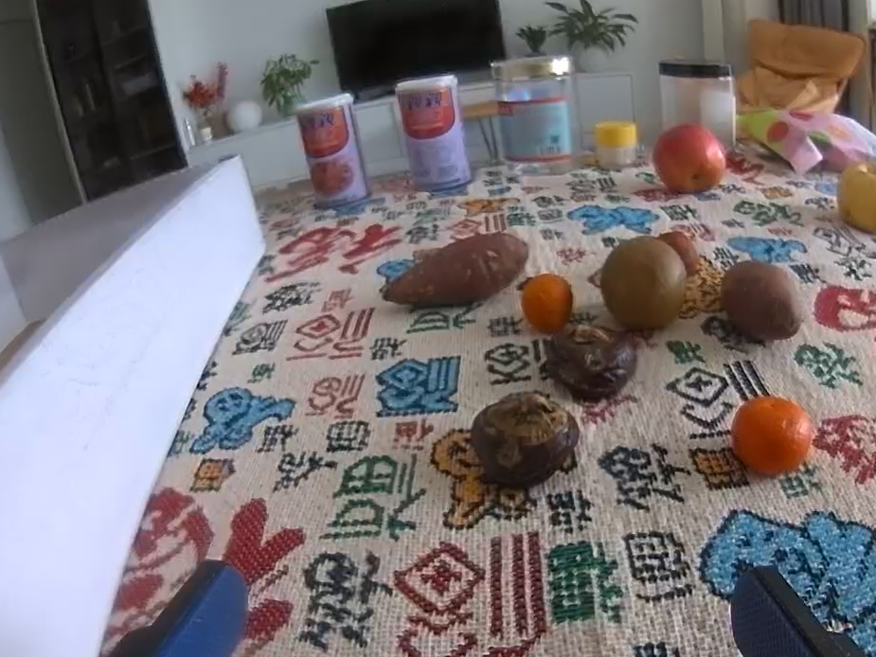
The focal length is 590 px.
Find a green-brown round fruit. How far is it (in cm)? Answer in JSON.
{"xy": [643, 279], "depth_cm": 28.9}
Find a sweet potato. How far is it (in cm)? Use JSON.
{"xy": [474, 267], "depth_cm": 34.3}
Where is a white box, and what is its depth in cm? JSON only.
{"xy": [91, 340], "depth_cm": 21.8}
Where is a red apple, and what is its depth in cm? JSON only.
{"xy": [685, 155], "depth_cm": 46.7}
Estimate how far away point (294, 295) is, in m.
0.421
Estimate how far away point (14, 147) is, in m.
2.998
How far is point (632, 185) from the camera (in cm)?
53.4
